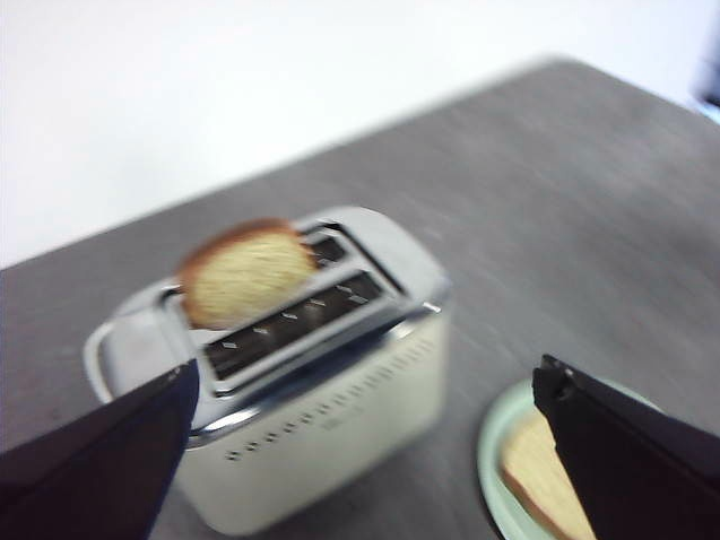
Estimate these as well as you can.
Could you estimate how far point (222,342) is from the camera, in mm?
about 377 millimetres

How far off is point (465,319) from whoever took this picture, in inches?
about 23.8 inches

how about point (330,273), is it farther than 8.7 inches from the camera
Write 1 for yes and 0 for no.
1

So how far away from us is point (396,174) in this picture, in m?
about 0.813 metres

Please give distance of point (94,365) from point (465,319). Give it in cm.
about 42.8 centimetres

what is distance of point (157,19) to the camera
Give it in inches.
about 24.8 inches

